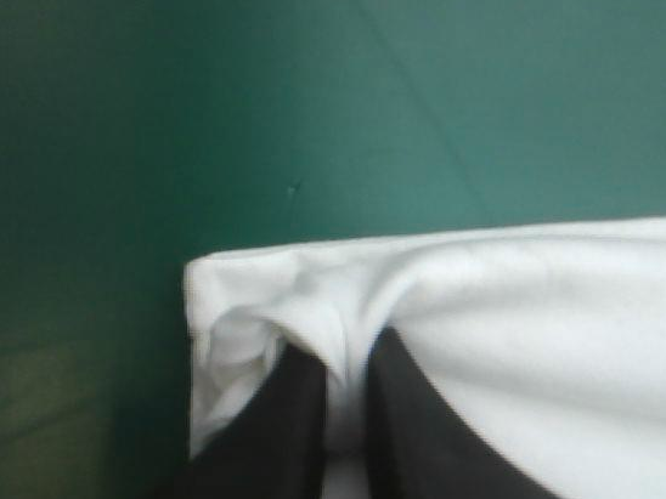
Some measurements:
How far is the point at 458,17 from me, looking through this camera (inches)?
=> 5.2
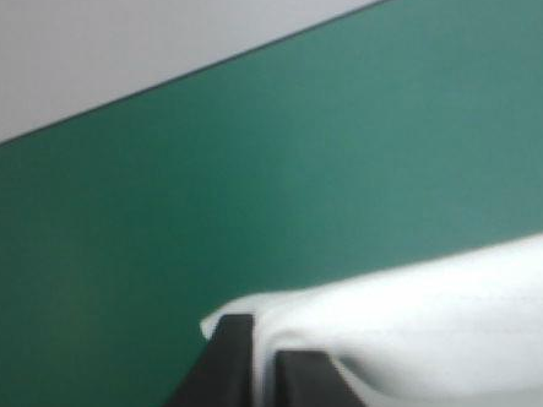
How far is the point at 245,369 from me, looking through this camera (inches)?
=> 3.8
